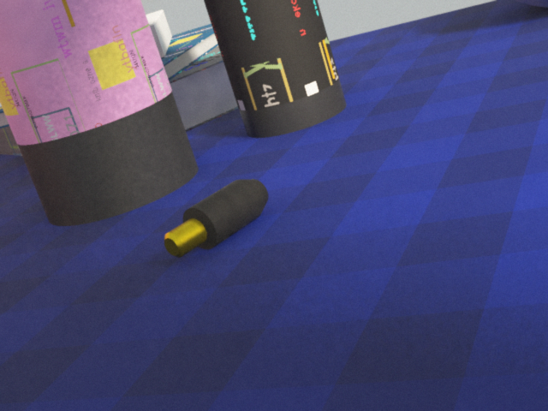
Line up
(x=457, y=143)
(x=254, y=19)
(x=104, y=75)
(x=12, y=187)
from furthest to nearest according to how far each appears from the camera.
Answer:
(x=12, y=187) > (x=254, y=19) > (x=104, y=75) > (x=457, y=143)

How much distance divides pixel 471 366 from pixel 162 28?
45.4 centimetres

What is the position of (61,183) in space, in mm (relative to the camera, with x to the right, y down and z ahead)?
(-94, -10, 379)

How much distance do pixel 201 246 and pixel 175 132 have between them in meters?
0.107

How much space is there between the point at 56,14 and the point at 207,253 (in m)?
0.130

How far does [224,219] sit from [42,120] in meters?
0.118

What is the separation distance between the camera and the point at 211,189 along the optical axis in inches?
14.71

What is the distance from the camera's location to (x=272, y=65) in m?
0.419

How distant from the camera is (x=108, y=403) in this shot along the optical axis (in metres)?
0.214

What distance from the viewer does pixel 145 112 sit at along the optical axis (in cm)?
37.9

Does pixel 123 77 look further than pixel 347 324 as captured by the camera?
Yes

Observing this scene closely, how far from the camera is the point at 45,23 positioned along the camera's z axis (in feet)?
1.163

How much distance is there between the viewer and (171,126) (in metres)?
0.393

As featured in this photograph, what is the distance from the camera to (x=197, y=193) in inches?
14.74

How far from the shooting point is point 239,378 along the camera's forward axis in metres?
0.206

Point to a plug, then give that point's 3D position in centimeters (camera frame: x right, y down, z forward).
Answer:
(217, 217), at (-1.9, 0.4, 29.5)

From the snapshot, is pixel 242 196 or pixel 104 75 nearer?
pixel 242 196

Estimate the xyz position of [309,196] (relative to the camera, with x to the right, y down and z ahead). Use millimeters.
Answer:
(13, -3, 323)
